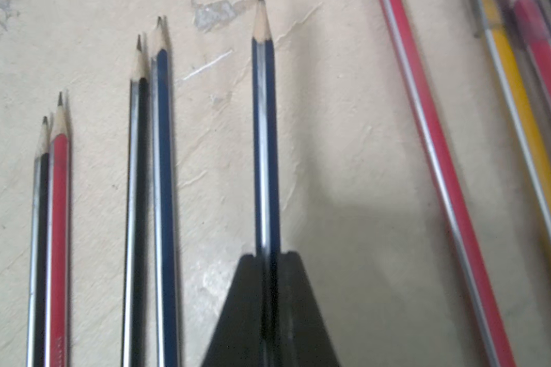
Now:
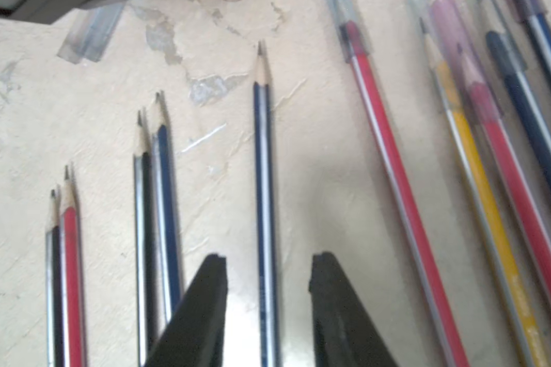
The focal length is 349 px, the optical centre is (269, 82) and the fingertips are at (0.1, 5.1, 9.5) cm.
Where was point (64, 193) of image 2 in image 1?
[56, 120]
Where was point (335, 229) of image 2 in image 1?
[348, 165]
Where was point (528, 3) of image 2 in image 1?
out of view
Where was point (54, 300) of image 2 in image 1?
[39, 231]
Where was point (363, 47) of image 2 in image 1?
out of view
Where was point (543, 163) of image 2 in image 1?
out of view
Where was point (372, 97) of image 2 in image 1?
[398, 18]
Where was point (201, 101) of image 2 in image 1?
[206, 27]
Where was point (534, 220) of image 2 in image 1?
out of view
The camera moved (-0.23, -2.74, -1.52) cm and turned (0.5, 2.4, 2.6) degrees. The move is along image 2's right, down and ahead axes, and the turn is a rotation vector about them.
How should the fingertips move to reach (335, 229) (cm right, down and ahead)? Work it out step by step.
Same point in image 1: (348, 165)
Lens distortion: small
Without the rotation = (348, 165) rotated by (-0.5, -2.4, -2.6) degrees = (337, 164)
Parallax in y = 164 - 229 = -65 px
Pixels from centre = 164 - 82 = 82 px
Depth = (focal length × move down - pixels from centre × move ahead) / parallax = (349 × (-2.74) - 82 × (-1.52)) / (-65) = (-956.26 - (-124.64)) / (-65) = -831.62 / (-65) = 12.8 cm
Right of the camera ≈ 2.4 cm
Down from the camera ≈ 5.0 cm
From the fingertips = (right, down, depth) - fingertips = (2.4, 5.0, 12.8) - (0.1, 5.1, 9.5) = (2.3, -0.1, 3.3) cm
If I closed now, would that point be between the fingertips? no
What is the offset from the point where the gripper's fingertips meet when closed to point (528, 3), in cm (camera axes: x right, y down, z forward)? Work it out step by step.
Same point in image 1: out of view, so can't triangulate
Estimated depth ≈ 13.0 cm
Right of the camera ≈ 9.7 cm
Down from the camera ≈ -2.7 cm
From the fingertips = (right, down, depth) - fingertips = (9.7, -2.7, 13.0) - (0.1, 5.1, 9.5) = (9.6, -7.8, 3.5) cm
If I closed now, would that point be between the fingertips? no
